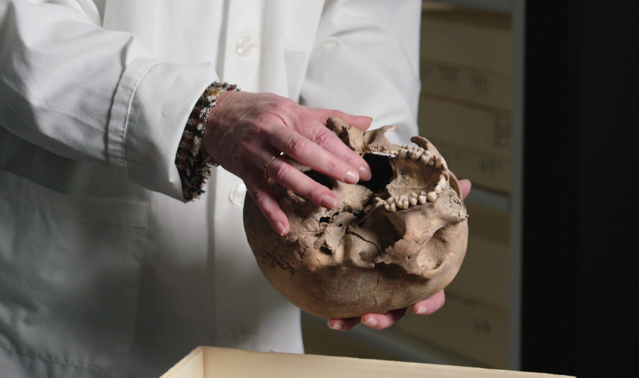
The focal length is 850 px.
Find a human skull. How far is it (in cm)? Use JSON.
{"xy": [367, 231], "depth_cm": 66.4}
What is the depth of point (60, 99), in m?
0.69
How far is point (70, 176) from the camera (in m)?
0.81
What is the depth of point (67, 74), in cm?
69.0
